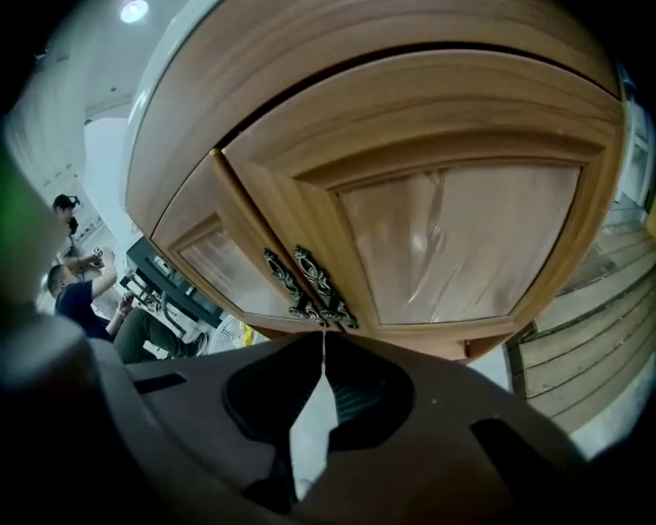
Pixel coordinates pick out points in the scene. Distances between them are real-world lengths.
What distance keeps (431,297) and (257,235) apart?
0.554 ft

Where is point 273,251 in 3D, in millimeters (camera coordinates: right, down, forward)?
(-47, -7, 129)

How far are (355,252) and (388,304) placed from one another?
0.079 m

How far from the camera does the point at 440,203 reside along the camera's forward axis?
0.239 feet

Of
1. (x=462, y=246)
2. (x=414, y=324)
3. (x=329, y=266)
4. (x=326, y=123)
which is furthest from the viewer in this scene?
(x=414, y=324)

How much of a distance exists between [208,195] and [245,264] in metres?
0.083

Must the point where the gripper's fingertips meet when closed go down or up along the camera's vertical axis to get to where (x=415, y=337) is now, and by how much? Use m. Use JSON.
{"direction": "down", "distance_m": 0.059}

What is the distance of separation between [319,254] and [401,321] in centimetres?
13.7

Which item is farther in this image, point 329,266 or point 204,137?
point 329,266

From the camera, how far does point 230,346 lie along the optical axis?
56.2cm

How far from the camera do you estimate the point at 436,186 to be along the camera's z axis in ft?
0.220

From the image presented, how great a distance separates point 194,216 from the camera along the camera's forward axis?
0.406 feet

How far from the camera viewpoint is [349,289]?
0.489 ft

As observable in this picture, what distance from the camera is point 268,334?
0.424 metres

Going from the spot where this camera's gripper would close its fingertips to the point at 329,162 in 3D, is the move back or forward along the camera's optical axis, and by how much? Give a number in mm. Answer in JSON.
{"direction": "back", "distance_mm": 34}

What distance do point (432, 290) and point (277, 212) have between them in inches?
5.75

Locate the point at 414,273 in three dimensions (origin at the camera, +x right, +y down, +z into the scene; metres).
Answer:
(0.070, 0.011, 0.115)

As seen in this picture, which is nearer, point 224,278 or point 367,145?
point 367,145

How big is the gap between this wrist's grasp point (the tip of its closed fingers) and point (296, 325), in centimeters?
16.9

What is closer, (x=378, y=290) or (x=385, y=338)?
(x=378, y=290)

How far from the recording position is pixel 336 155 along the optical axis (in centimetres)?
6.9

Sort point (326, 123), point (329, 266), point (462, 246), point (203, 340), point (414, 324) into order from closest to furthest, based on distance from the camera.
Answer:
point (326, 123) → point (462, 246) → point (329, 266) → point (414, 324) → point (203, 340)

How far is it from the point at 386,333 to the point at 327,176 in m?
0.211

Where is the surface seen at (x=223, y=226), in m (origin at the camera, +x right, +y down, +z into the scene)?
(-0.094, -0.031, 0.124)

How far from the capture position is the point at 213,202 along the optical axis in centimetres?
10.6

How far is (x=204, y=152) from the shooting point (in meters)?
0.076

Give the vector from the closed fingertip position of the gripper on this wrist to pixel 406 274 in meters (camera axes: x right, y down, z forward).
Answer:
(0.071, -0.041, 0.011)
